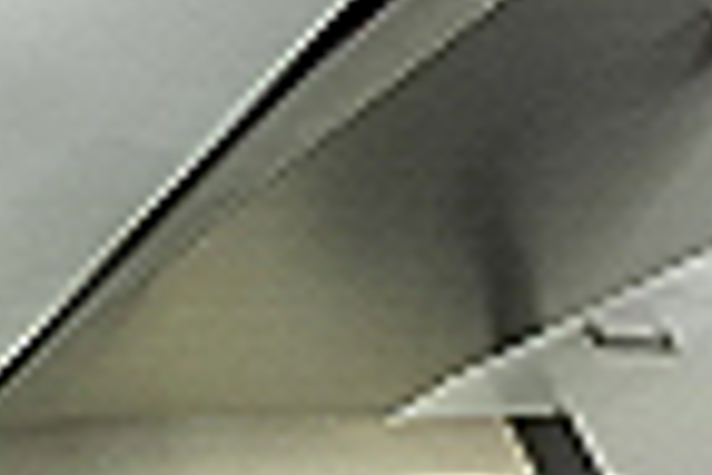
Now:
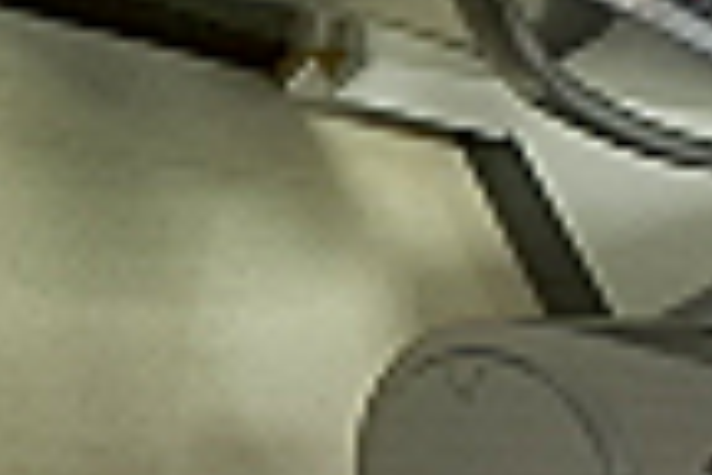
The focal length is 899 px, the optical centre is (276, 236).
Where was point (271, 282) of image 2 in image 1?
hidden
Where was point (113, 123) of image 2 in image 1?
hidden
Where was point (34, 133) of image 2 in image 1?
hidden
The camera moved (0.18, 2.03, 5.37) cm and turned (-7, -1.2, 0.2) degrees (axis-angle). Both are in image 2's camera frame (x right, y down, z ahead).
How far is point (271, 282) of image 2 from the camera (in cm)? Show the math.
Same point in image 1: hidden, so can't triangulate
Estimated depth ~ 115.1 cm
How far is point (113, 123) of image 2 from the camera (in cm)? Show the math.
Same point in image 1: hidden, so can't triangulate
Estimated depth ~ 120.6 cm
